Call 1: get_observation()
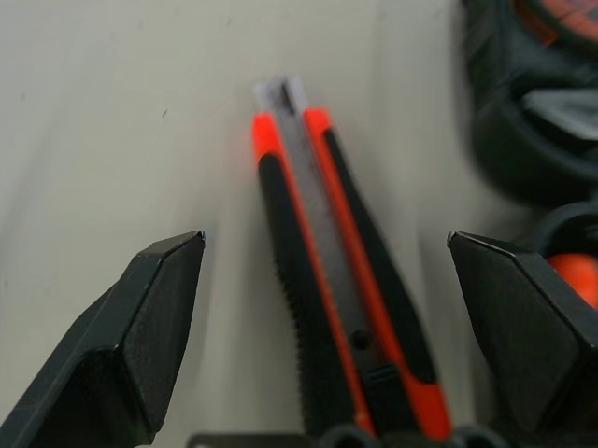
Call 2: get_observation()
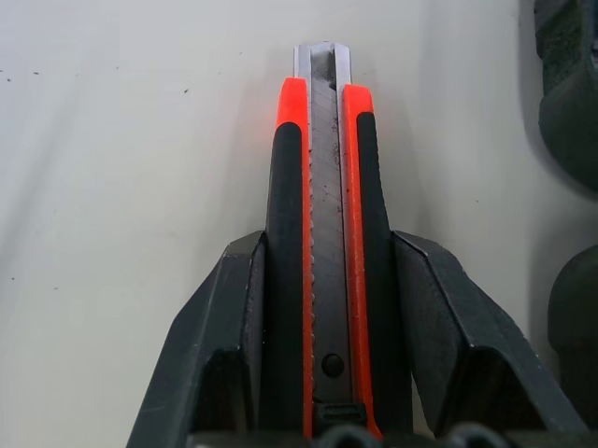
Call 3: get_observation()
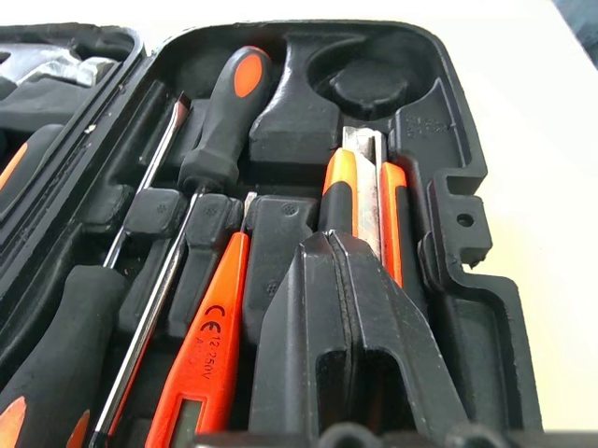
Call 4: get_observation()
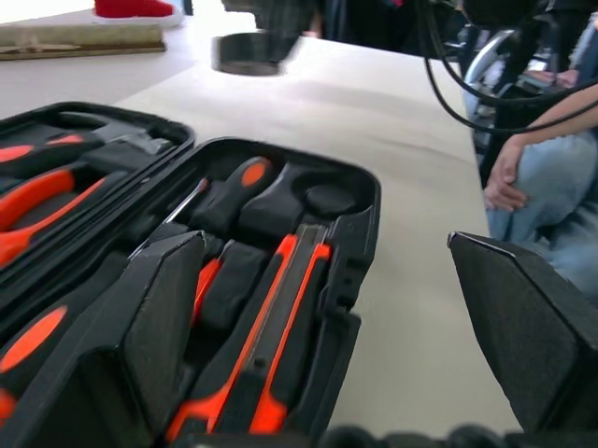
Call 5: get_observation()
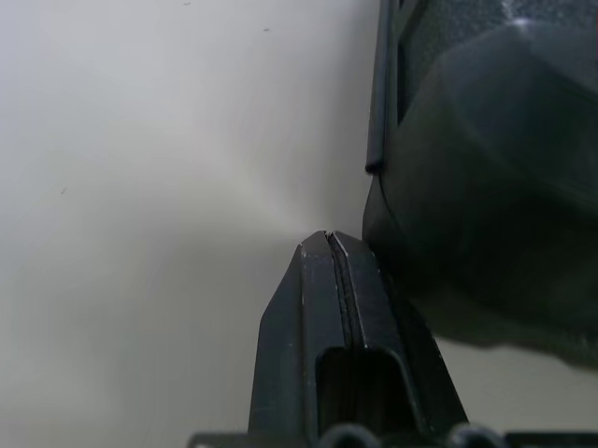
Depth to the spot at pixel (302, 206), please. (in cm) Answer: 10.6
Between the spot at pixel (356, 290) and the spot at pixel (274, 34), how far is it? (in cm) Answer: 9.8
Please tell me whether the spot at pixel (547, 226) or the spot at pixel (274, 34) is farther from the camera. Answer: spot at pixel (274, 34)
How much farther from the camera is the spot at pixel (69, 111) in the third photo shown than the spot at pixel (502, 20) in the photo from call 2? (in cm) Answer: 3.1
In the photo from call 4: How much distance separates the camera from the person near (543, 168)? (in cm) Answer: 80.5
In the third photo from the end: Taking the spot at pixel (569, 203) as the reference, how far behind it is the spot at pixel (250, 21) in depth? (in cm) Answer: 5.0
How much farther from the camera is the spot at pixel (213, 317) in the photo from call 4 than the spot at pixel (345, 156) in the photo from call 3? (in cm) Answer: 3.5
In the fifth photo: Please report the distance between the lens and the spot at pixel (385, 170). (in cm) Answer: 7.8
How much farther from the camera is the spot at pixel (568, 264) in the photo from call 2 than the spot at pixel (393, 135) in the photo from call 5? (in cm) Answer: 2.4
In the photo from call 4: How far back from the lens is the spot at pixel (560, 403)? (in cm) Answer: 6.1
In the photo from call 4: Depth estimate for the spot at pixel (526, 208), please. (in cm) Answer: 84.6
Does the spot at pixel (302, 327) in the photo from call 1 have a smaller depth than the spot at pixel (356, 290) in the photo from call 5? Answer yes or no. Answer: No
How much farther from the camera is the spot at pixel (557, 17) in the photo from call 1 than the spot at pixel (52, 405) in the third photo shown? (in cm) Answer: 5.5
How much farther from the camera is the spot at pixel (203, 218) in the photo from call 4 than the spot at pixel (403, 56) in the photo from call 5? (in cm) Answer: 13.4
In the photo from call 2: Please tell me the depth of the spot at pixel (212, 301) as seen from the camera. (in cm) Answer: 6.6
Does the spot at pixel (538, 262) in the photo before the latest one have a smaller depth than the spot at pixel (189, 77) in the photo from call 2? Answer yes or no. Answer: Yes
